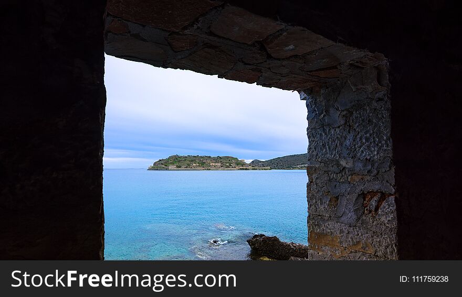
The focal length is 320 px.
1. So how far away from us is the brown stone at (x=243, y=25) in this picture?
roughly 1.28 meters
